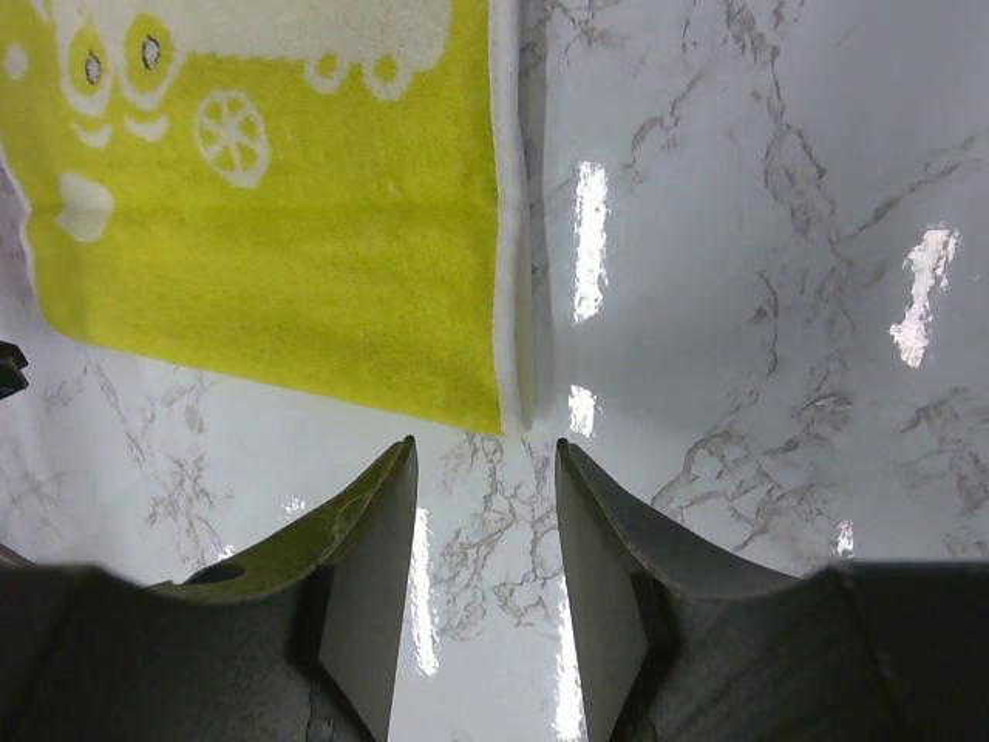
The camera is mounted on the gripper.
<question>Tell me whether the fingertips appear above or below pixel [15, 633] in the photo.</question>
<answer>above</answer>
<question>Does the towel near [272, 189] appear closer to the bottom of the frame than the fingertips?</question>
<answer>no</answer>
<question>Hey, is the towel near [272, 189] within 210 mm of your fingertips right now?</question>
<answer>yes</answer>
